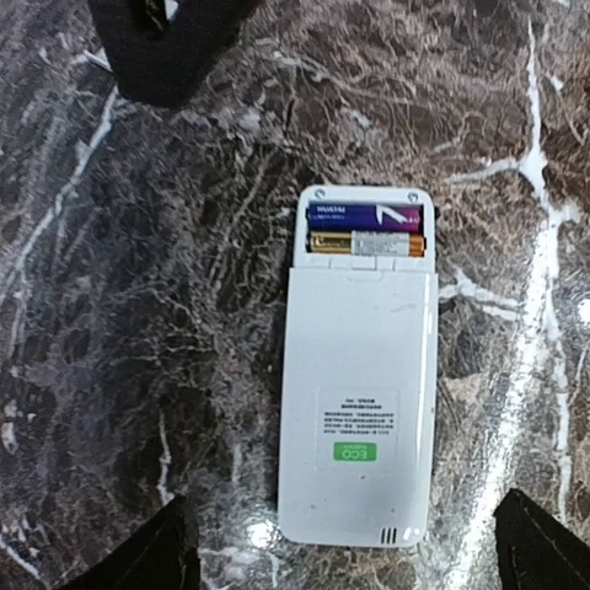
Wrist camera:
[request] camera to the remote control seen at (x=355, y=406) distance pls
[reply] Around 14.3 cm.
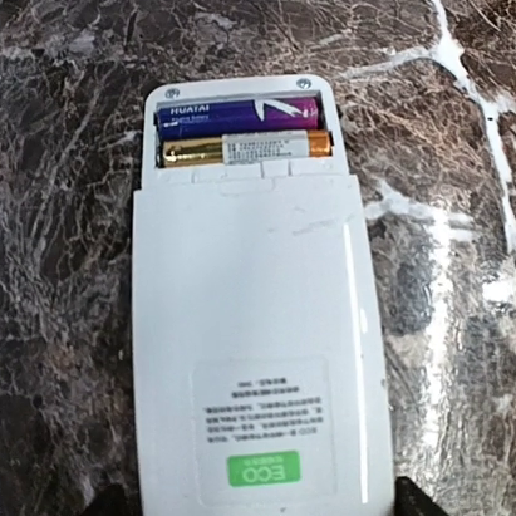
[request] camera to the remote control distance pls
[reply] Around 8.9 cm.
